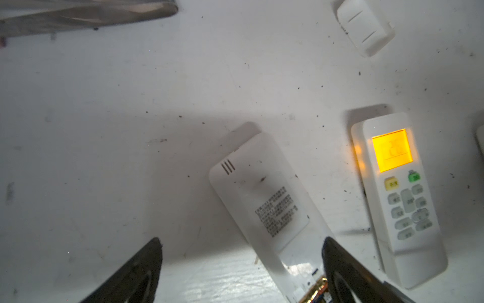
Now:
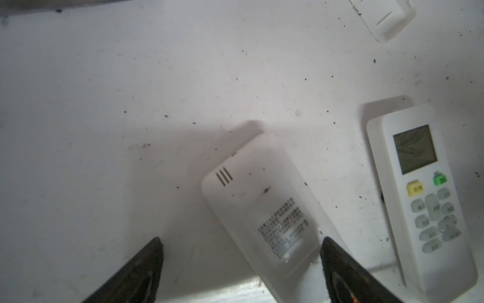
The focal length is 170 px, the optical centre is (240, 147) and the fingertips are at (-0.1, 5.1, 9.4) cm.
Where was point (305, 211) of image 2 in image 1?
[295, 198]
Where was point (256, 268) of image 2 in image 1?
[254, 246]
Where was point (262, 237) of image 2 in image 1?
[258, 218]
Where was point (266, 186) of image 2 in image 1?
[262, 176]
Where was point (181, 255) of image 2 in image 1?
[189, 235]
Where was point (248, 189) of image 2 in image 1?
[247, 178]
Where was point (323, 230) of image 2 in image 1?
[310, 215]
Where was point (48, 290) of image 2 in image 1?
[80, 256]
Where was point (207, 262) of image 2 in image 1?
[212, 241]
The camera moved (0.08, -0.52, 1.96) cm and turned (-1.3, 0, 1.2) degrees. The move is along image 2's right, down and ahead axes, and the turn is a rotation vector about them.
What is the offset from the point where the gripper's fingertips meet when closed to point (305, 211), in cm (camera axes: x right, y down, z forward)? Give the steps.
Match in image 1: (295, 198)
Lens distortion: small
Without the rotation = (295, 198) rotated by (1.3, 0, -1.2) degrees = (296, 193)
Parallax in y = 193 − 211 = -18 px
Pixels from centre = 193 − 147 = 46 px
Depth = (focal length × move down − pixels from centre × move ahead) ÷ parallax = (170 × (-0.52) − 46 × 1.96) ÷ (-18) = (-88.4 − 90.16) ÷ (-18) = -178.56 ÷ (-18) = 9.9 cm
Right of the camera ≈ 3.8 cm
Down from the camera ≈ 3.5 cm
Offset = (right, down, depth) − fingertips = (3.8, 3.5, 9.9) − (-0.1, 5.1, 9.4) = (3.9, -1.6, 0.5) cm
Between the fingers? maybe
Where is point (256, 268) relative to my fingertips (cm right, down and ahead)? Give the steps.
Match in image 1: (254, 246)
Lens distortion: small
Without the rotation = (254, 246) rotated by (1.3, 0, -1.2) degrees = (256, 241)
Parallax in y = 241 − 268 = -27 px
Pixels from centre = 241 − 147 = 94 px
Depth = (focal length × move down − pixels from centre × move ahead) ÷ parallax = (170 × (-0.52) − 94 × 1.96) ÷ (-27) = (-88.4 − 184.24) ÷ (-27) = -272.64 ÷ (-27) = 10.1 cm
Right of the camera ≈ 0.9 cm
Down from the camera ≈ 6.7 cm
Offset = (right, down, depth) − fingertips = (0.9, 6.7, 10.1) − (-0.1, 5.1, 9.4) = (1.0, 1.6, 0.7) cm
Between the fingers? maybe
